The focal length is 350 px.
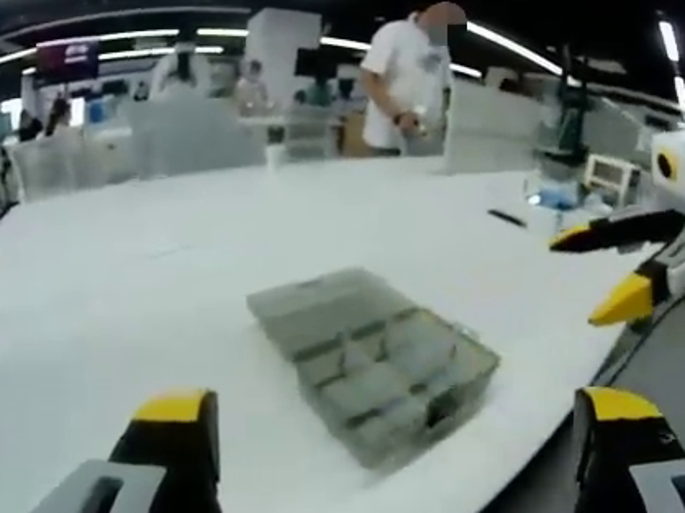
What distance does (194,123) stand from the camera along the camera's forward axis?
1169 millimetres

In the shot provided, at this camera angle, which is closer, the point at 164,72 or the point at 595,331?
the point at 595,331

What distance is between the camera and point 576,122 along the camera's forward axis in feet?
5.633

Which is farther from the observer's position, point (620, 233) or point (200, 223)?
point (200, 223)

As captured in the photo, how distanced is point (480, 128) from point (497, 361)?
4.089ft

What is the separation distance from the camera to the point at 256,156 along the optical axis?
1331 millimetres

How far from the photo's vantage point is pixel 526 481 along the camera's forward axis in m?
0.225

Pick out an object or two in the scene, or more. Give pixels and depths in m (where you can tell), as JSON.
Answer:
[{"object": "box", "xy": [372, 359]}, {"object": "white tabletop", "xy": [99, 305], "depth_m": 0.417}]

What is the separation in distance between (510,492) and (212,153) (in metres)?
1.331

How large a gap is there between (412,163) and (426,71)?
567 millimetres

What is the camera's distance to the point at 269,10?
13.204ft

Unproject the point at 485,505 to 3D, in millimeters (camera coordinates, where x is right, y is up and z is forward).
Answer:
(106, -203, 210)

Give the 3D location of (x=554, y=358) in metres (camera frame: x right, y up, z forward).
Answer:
(0.262, -0.132, 0.367)

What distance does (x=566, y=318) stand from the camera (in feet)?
1.445

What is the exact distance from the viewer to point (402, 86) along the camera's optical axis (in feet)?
5.151

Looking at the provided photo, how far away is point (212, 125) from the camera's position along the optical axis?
47.91 inches

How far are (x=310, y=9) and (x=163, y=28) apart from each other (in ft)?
7.181

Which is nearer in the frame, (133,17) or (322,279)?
(322,279)
